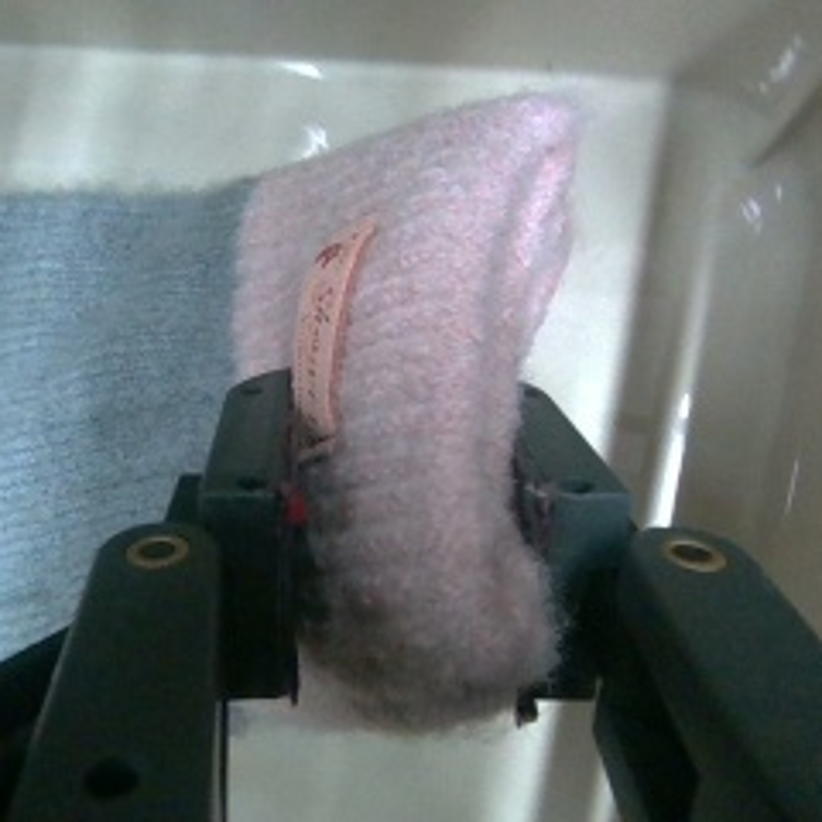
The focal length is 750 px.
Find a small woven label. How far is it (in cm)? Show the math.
Position in the image: (323, 313)
Edge pixels: (303, 442), (344, 234)
Apparent size = √((344 − 303)² + (442 − 234)²) = 212 px
Real size ≈ 3.0 cm
Distance = focal length × real size / apparent size = 750 × 3.0 / 212 = 10.6 cm
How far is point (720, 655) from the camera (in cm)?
5.7
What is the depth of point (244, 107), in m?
0.156
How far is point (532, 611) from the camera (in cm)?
7.7
